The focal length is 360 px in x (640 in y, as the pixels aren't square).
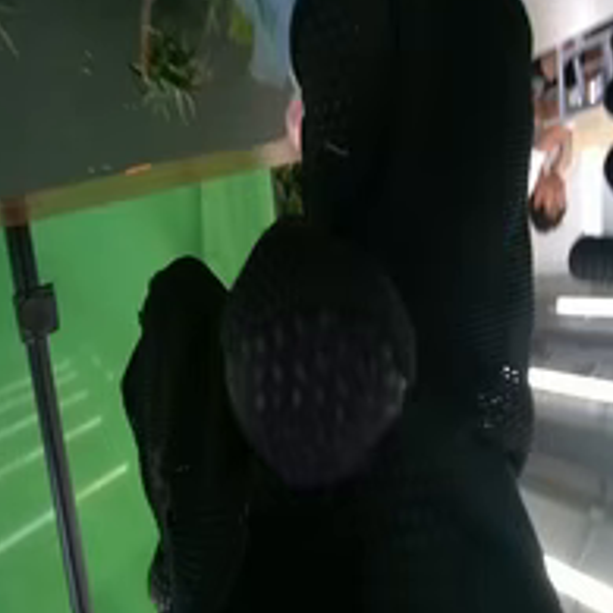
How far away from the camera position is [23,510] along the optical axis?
1034 millimetres

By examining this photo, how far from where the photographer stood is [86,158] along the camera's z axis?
0.793 ft

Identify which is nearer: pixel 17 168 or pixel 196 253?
pixel 17 168

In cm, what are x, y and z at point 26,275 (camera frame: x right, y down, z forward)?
(-30.2, -1.9, 37.8)

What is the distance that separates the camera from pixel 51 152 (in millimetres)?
213

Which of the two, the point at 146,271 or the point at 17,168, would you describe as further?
the point at 146,271

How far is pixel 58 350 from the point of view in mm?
1065

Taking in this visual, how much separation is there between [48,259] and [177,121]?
1.058 m

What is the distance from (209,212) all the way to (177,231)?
13.0 centimetres

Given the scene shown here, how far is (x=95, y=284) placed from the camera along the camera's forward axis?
44.08 inches

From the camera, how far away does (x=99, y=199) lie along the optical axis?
1.222ft

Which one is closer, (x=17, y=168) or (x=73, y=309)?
(x=17, y=168)

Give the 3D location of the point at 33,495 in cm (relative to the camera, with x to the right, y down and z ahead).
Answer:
(-81.4, 31.6, 104.7)

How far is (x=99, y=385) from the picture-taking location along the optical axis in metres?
1.134

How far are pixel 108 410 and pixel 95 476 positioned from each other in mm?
122

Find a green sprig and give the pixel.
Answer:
[171,67]

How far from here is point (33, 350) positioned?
381mm

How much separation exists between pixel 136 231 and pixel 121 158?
102.7 cm
